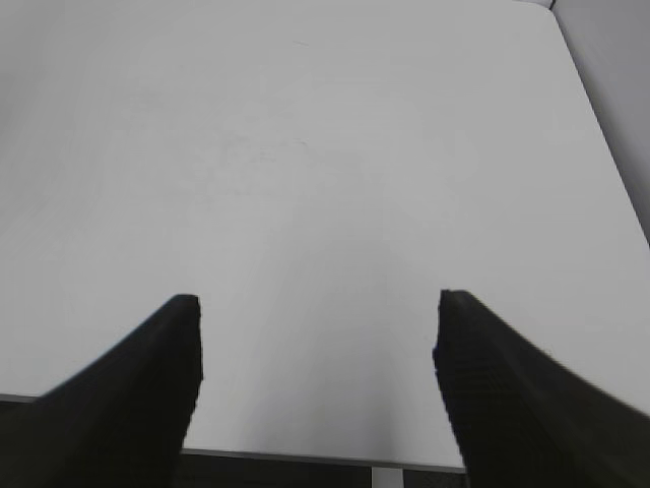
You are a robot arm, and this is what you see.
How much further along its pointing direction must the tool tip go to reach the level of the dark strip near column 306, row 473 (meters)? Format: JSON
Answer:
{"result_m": 0.135}
